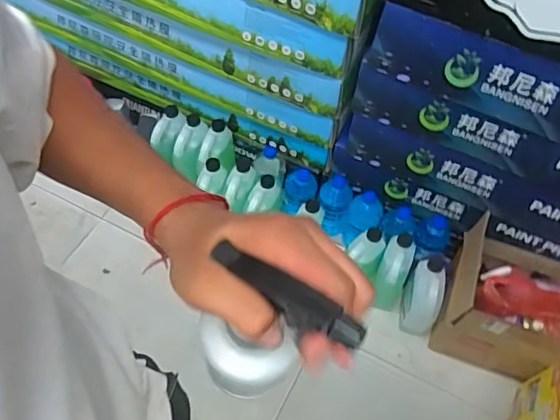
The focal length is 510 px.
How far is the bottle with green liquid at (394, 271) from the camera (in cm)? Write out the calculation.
Endpoints: (405, 232), (379, 309)
Physical span ≈ 22.0 cm
Span in pixels = √((405 - 379)² + (309 - 232)²) = 81 px
Depth = focal length · physical span / span in pixels = 510 · 22.0 / 81 = 138.5 cm
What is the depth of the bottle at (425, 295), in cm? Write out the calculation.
Endpoints: (433, 255), (413, 335)
Physical span ≈ 22.5 cm
Span in pixels = √((433 - 413)² + (335 - 255)²) = 82 px
Depth = focal length · physical span / span in pixels = 510 · 22.5 / 82 = 139.9 cm
